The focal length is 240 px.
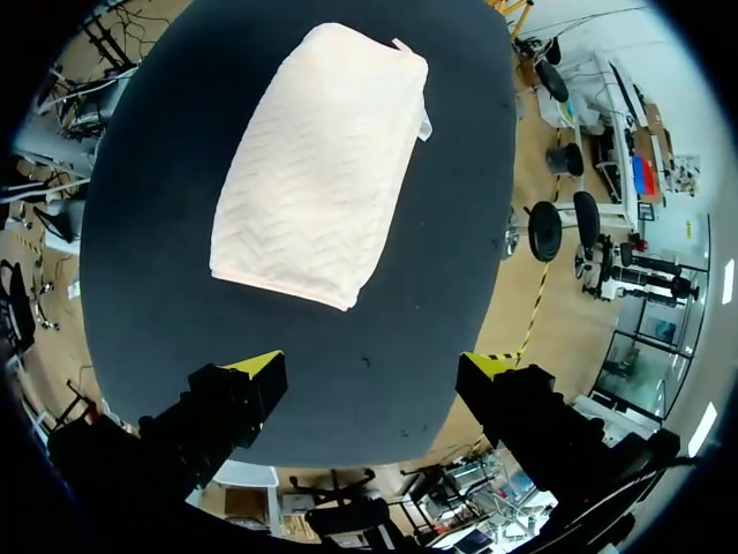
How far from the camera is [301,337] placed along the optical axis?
11.48 inches

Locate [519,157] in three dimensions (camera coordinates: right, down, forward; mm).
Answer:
(929, -753, 1227)

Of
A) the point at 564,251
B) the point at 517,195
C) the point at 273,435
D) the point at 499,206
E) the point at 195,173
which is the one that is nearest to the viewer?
the point at 195,173

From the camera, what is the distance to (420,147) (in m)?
0.298

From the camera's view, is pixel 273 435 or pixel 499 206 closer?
pixel 273 435

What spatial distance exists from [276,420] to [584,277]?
2.620 meters

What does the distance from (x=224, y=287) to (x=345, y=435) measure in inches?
11.65

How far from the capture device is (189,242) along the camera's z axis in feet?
0.752

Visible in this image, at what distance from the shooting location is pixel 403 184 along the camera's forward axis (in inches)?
11.75

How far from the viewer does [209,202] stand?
0.230m

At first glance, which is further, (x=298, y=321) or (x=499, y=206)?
(x=499, y=206)

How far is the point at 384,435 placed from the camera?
362mm

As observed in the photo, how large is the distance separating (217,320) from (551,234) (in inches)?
50.93

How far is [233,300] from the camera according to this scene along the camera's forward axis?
258 millimetres

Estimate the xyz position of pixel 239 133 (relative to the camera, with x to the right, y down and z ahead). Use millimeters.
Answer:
(-166, -173, 226)

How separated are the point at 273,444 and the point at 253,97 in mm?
512

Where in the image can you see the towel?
(319, 166)

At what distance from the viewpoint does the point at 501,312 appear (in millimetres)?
1360
